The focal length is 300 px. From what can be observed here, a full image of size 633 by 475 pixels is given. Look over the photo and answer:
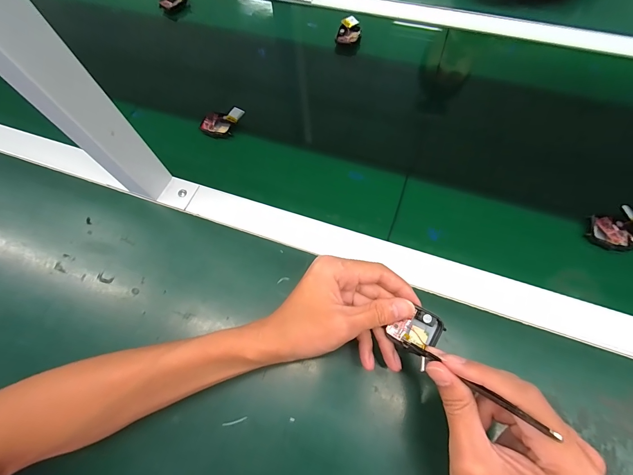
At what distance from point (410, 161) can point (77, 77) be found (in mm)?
1113

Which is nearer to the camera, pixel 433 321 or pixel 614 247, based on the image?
pixel 433 321

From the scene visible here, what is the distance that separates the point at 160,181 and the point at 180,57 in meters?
0.377

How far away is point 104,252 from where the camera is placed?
0.351 meters

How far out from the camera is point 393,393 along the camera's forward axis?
0.937ft

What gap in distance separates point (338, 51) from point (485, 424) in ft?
1.696

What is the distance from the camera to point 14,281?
0.343m

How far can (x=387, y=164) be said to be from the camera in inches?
46.67

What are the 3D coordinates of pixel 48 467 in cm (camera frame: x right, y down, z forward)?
(-22.8, 19.5, 25.6)

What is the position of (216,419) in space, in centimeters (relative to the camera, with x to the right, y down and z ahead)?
(-9.1, 16.6, 27.6)

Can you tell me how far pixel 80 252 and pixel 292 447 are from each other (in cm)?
32.0

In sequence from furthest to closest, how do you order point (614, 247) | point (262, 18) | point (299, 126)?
1. point (299, 126)
2. point (262, 18)
3. point (614, 247)

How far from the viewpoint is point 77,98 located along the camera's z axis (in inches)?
9.86

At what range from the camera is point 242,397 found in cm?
28.3

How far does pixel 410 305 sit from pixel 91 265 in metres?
0.351

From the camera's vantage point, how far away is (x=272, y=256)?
0.339 meters

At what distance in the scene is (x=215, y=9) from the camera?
563 mm

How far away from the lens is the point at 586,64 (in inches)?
33.48

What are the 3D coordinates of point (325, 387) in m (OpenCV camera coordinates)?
(0.009, 0.143, 0.287)

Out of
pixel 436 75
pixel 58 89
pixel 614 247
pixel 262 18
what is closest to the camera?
pixel 58 89

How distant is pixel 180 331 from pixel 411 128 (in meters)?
1.073

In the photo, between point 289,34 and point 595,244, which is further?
point 289,34

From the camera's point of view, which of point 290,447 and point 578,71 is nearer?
point 290,447
